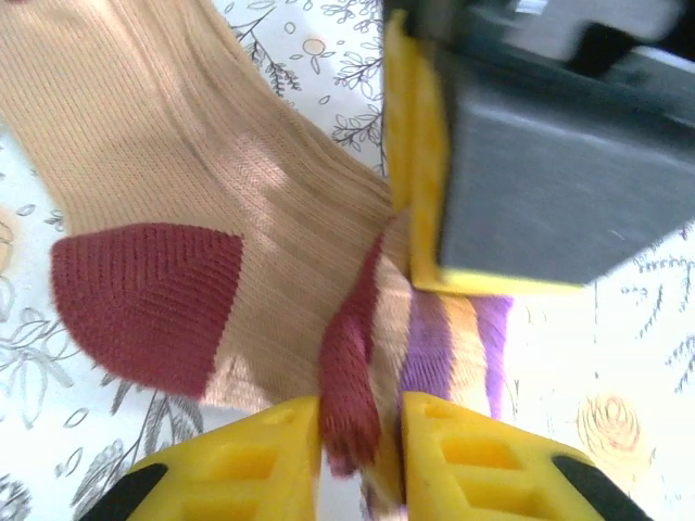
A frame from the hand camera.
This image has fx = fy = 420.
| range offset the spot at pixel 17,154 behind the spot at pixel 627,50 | 0.074 m |
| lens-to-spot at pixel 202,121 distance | 0.140 m |
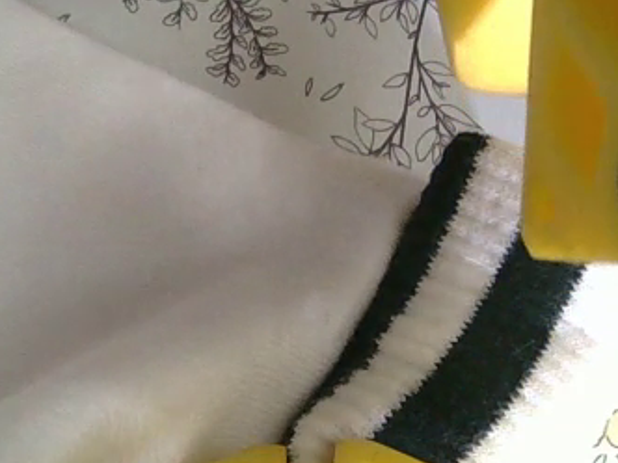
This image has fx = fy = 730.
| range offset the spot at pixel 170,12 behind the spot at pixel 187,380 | 0.034 m |
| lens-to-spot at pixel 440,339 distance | 0.097 m |
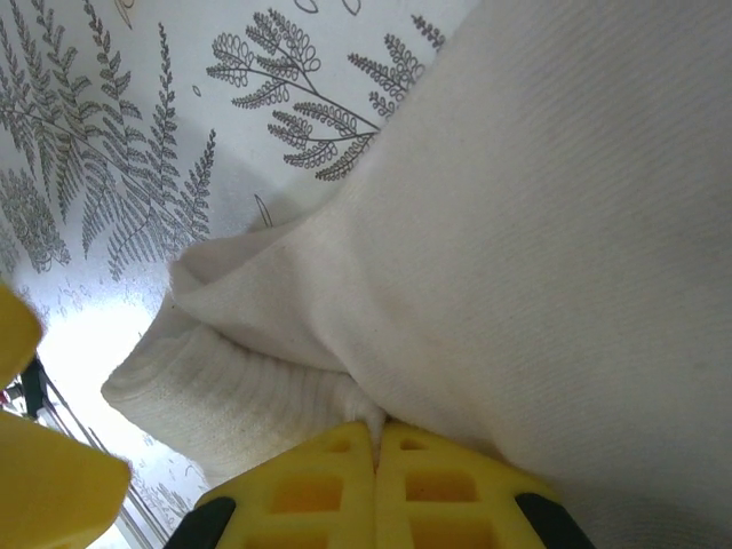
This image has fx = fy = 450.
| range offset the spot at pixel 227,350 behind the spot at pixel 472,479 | 0.030 m |
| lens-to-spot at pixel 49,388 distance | 0.290 m |
